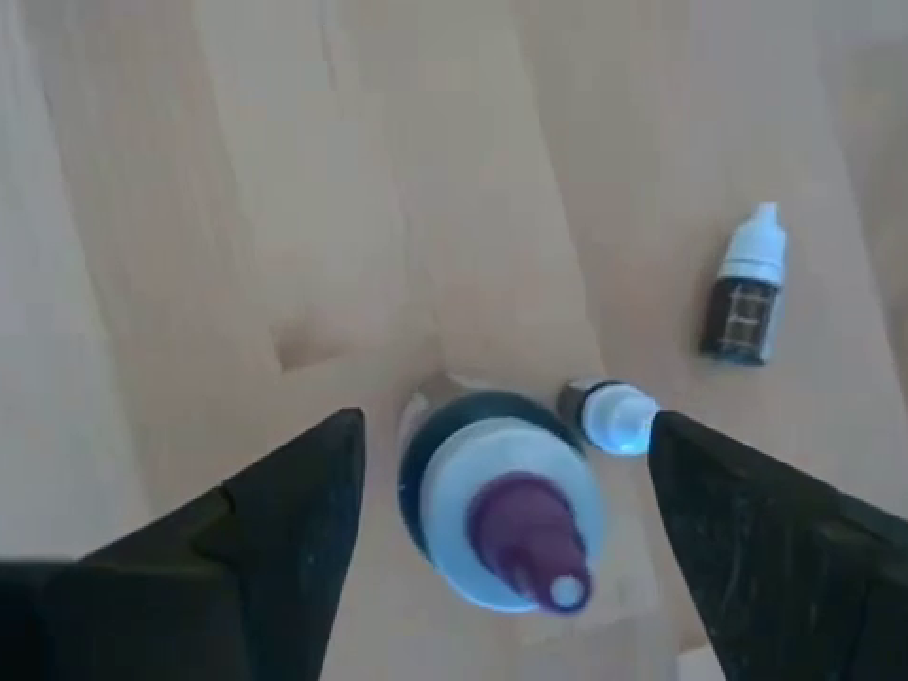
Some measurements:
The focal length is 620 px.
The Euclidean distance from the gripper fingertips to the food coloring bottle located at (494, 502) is 1.8 cm.
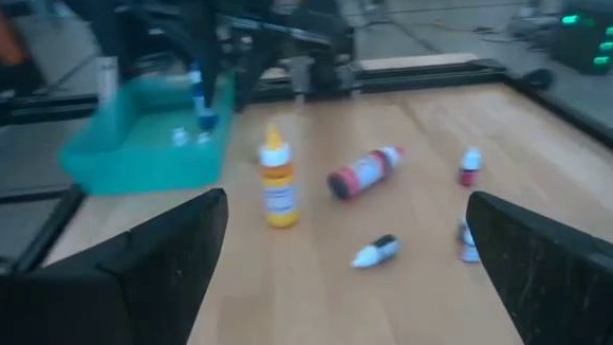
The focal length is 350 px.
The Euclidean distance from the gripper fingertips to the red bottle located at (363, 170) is 30.7 cm.
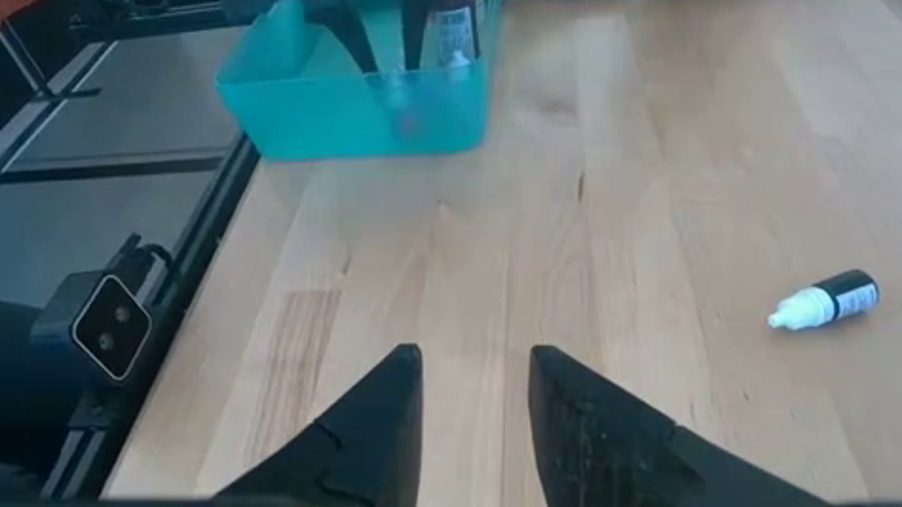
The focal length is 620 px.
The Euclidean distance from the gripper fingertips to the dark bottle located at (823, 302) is 24.2 cm.
